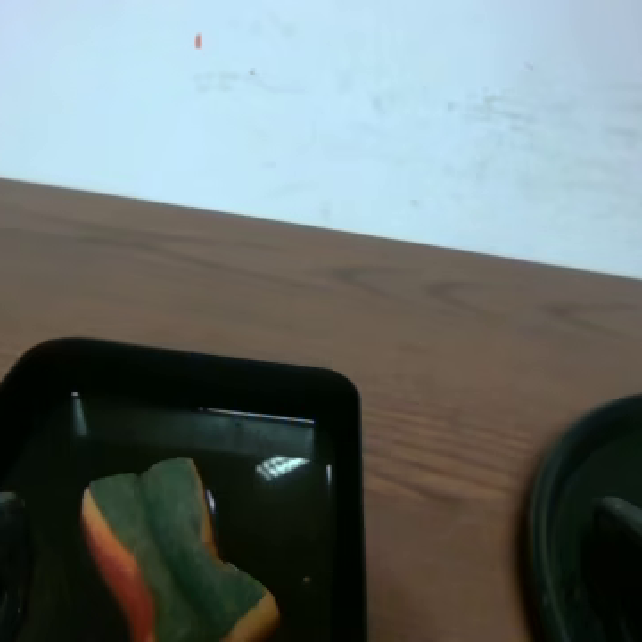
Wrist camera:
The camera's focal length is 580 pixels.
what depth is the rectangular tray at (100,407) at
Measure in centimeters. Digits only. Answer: 34.3
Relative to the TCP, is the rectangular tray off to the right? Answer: No.
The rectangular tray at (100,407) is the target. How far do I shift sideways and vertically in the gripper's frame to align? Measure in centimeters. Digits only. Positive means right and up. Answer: -12.3, -12.4
